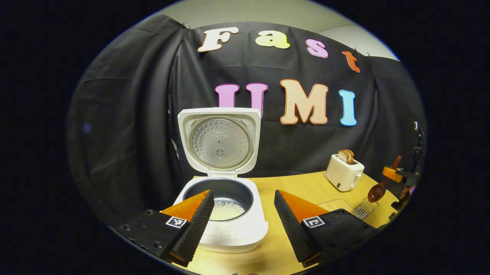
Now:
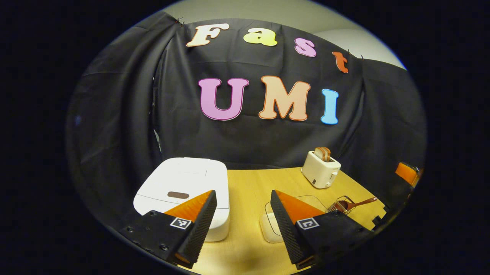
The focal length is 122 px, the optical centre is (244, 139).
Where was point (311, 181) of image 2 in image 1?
[335, 184]
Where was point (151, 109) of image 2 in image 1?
[167, 117]
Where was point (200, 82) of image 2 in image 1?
[216, 88]
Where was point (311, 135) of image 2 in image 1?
[332, 138]
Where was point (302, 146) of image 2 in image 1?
[324, 149]
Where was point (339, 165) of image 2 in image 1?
[362, 167]
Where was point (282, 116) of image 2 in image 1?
[304, 120]
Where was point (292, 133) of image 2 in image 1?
[313, 137]
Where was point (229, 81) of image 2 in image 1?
[248, 87]
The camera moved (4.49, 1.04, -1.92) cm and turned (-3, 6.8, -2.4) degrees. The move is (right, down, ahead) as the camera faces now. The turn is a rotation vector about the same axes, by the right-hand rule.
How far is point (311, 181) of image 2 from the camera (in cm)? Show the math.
Match in image 1: (335, 184)
Lens distortion: too large to triangulate
Depth by eye: about 53.7 cm
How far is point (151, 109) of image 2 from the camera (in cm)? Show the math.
Match in image 1: (167, 117)
Lens distortion: too large to triangulate
Depth by eye: about 52.7 cm
